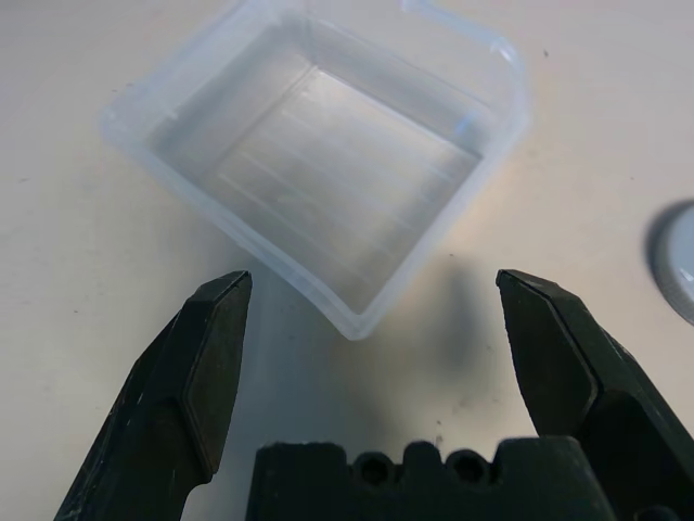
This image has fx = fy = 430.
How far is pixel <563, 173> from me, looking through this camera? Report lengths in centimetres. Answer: The camera is 17.6 cm from pixel <563, 173>.
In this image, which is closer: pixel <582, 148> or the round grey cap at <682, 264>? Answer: Closer: the round grey cap at <682, 264>
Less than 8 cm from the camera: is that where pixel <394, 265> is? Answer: No
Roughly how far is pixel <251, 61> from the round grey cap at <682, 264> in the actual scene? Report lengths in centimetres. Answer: They're about 20.9 cm apart.
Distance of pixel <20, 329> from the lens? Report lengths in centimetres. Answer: It's 17.0 cm away.
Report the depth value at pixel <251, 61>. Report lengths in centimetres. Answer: Looks like 21.9 cm.
